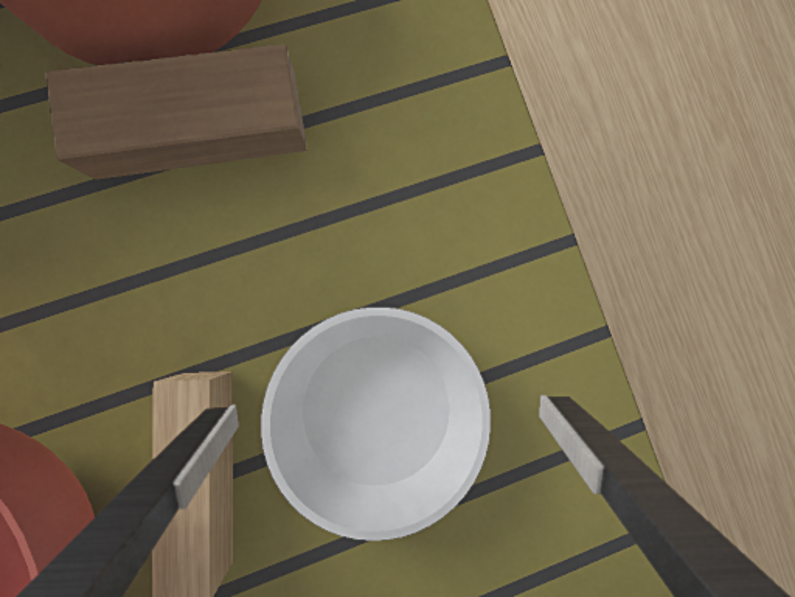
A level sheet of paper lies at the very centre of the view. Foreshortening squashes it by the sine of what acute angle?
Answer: roughly 85°
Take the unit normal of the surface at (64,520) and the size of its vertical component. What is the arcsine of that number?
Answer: roughly 11°
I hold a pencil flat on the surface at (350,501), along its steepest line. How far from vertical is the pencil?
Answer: roughly 28°
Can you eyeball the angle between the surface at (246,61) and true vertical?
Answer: roughly 90°
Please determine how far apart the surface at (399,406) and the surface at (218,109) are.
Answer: roughly 5.1 in
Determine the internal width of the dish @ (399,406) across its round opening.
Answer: roughly 2.9 in
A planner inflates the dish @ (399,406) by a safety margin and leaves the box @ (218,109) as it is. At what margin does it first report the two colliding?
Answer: roughly 2.7 in
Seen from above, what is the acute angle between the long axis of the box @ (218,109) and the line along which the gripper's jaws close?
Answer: roughly 8°
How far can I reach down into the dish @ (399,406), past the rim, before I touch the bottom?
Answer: roughly 0.7 in
